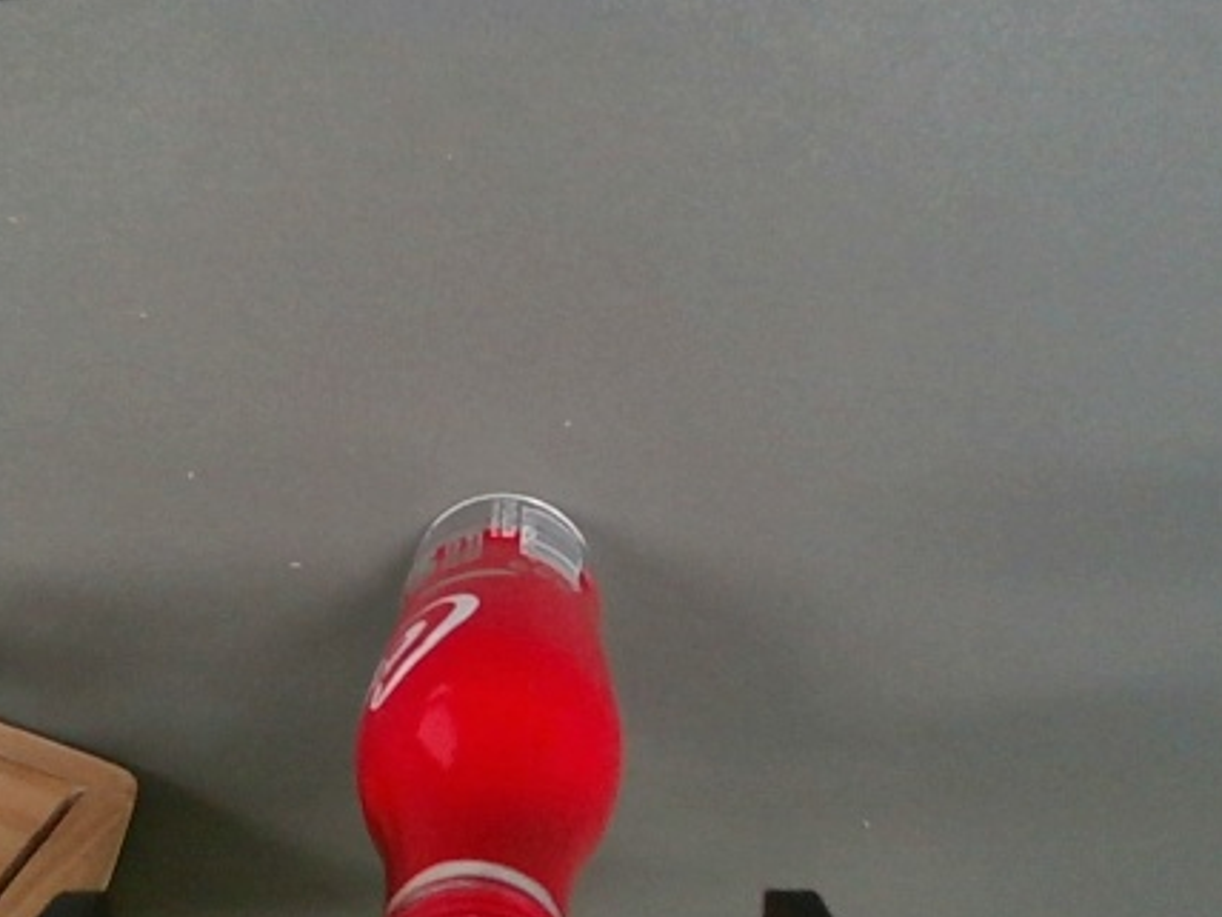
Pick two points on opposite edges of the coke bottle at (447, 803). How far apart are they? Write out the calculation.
Actual size ~ 4.4 cm
Opposite edges: (358, 787), (602, 832)
Size in the image = sqrt((602 - 358)**2 + (832 - 787)**2) = 248 px
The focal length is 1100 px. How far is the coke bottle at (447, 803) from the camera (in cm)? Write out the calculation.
Depth = focal length * actual size / size in the image = 1100 * 4.4 / 248 = 19.5 cm
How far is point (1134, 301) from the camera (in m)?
0.292
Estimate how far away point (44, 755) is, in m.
0.316
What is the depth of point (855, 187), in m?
0.284
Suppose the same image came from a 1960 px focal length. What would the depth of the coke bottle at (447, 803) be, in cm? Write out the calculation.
Depth = focal length * actual size / size in the image = 1960 * 4.4 / 248 = 34.8 cm
